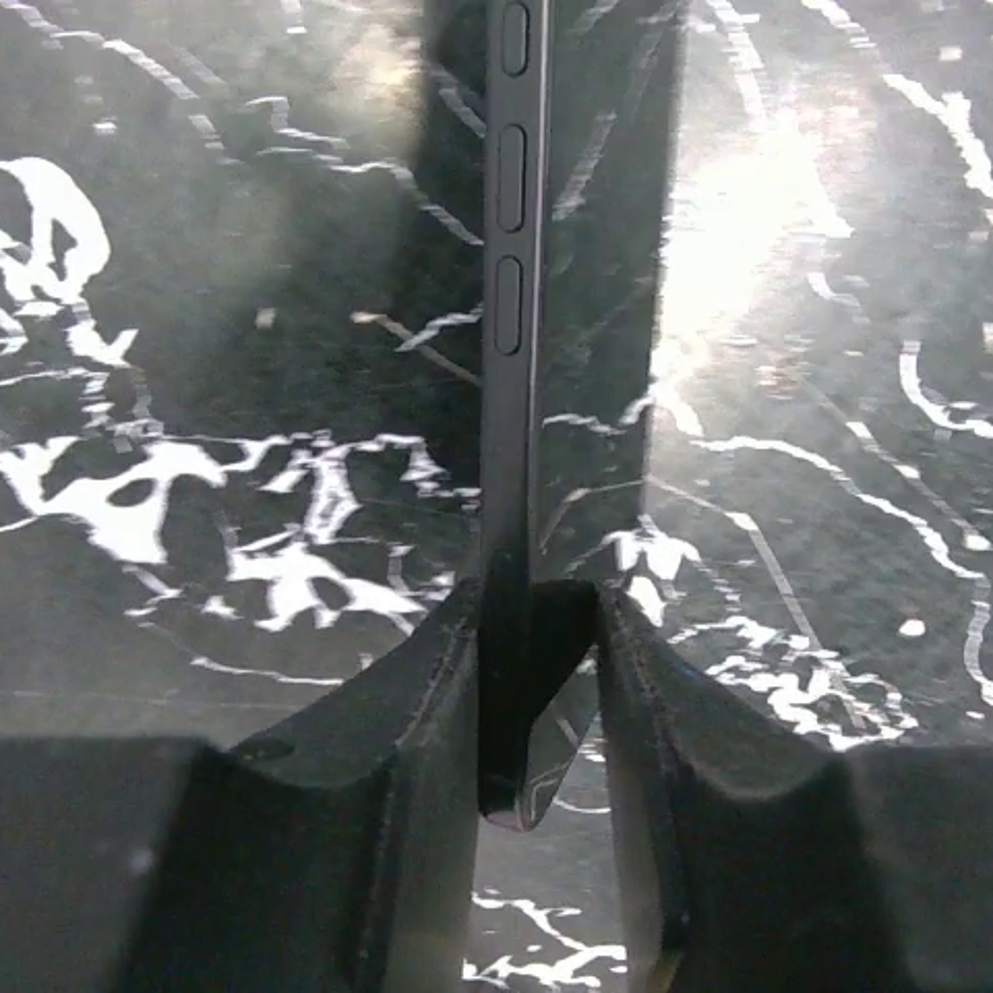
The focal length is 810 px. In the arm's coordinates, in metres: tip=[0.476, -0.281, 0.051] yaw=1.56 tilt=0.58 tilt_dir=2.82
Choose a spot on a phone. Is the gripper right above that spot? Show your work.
Phone: pixel (580, 71)
Going straight down, the gripper lands at: (518, 544)
Gap right in the image ≈ 0.011 m
Gap up in the image ≈ 0.092 m
Image right, in the arm's axes = (cos(yaw), sin(yaw)) = (cos(1.56), sin(1.56)) = (0.011, 1.000)
Image up, in the arm's axes = (-sin(yaw), cos(yaw)) = (-1.000, 0.011)
Move = gap right × image right + gap up × image up = 0.011 × (0.011, 1.000) + 0.092 × (-1.000, 0.011) = (-0.092, 0.012) m
Goal = tip + move = (0.476, -0.281) + (-0.092, 0.012) = (0.384, -0.269) m
Length of the move = √((-0.092)² + 0.012²) = 0.093 m
Lined up (within 0.02 m)? 0.093 ≥ 0.02, so no
